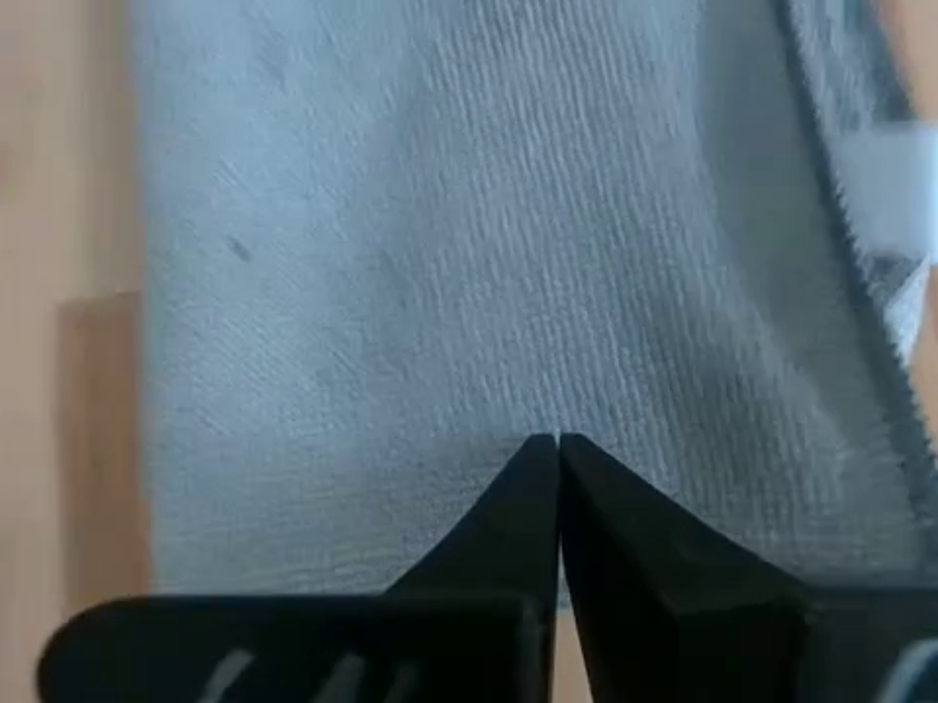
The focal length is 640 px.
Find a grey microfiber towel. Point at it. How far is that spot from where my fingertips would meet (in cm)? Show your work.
Where the fingertips would meet: pixel (562, 460), depth ~ 10.9 cm
Grey microfiber towel: pixel (498, 234), depth ~ 12.7 cm
Forward = object depth - fingertip depth = 12.7 - 10.9 = 1.8 cm
Right of the fingertips ~ -1.1 cm
Down from the fingertips ~ -4.2 cm
Total distance = sqrt(forward**2 + right**2 + down**2) = sqrt(1.8**2 + (-1.1)**2 + (-4.2)**2) = 4.7 cm
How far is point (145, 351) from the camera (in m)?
0.132
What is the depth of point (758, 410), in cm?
11.5
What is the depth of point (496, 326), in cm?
12.4
